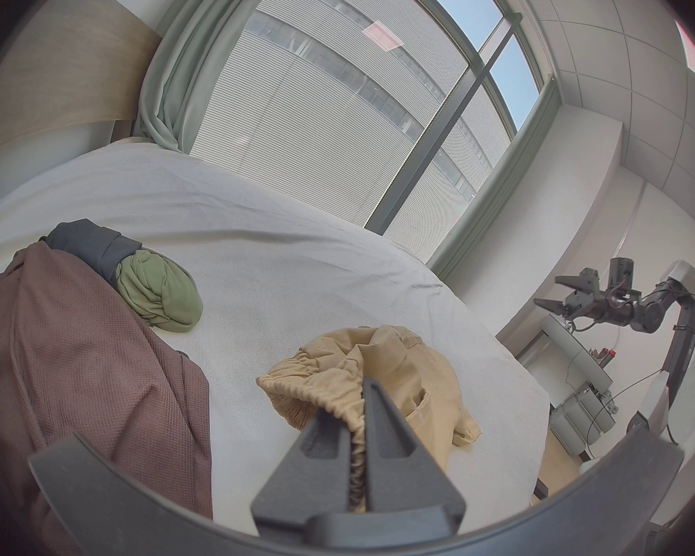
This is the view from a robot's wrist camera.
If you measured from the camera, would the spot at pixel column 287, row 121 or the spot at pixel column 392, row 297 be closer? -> the spot at pixel column 392, row 297
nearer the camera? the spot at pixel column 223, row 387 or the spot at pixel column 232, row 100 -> the spot at pixel column 223, row 387
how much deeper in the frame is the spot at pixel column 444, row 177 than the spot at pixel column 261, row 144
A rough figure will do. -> 492 millimeters
